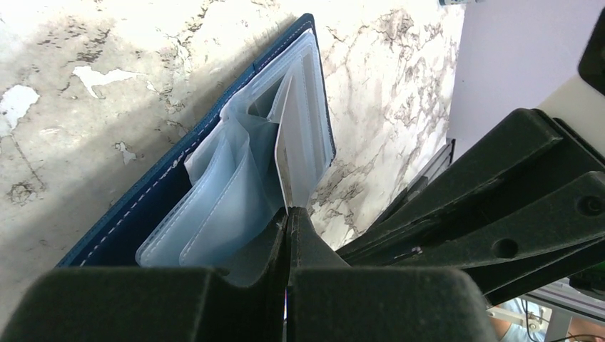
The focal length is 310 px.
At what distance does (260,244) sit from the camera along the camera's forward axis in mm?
96

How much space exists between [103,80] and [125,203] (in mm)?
40

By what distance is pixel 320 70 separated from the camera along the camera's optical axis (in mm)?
172

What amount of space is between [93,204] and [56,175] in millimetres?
15

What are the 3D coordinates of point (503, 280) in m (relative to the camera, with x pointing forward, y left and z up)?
(0.149, -0.097, -0.051)

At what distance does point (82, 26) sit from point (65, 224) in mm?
61

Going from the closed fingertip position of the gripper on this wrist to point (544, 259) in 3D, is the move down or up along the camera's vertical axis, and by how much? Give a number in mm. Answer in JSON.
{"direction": "down", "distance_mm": 19}

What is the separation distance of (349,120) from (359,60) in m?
0.047

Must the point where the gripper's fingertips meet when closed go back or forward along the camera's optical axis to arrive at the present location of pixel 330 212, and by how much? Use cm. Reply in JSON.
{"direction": "forward", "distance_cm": 10.3}

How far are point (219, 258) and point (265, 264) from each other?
4.4 cm

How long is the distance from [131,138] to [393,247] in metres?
0.126

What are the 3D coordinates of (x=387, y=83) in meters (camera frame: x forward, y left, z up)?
(0.300, -0.079, 0.090)

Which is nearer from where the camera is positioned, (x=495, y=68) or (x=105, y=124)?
(x=105, y=124)

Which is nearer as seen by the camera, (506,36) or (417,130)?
(417,130)

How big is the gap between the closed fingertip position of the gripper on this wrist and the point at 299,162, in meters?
0.036

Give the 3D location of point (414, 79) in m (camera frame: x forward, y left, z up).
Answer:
(0.372, -0.132, 0.116)

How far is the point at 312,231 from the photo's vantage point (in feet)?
0.355

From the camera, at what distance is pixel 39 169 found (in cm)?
8.8

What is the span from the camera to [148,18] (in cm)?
10.5

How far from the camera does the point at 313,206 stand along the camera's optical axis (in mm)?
227

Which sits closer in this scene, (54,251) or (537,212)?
(54,251)

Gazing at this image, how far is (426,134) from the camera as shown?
1.583ft

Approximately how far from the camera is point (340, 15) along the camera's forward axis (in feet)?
0.675

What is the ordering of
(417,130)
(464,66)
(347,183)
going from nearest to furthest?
(347,183) < (417,130) < (464,66)

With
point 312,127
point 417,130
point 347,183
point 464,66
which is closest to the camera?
point 312,127

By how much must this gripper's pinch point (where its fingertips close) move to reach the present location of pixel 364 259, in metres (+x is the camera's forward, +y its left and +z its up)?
(0.010, -0.038, -0.025)

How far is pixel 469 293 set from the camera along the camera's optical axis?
3.2cm
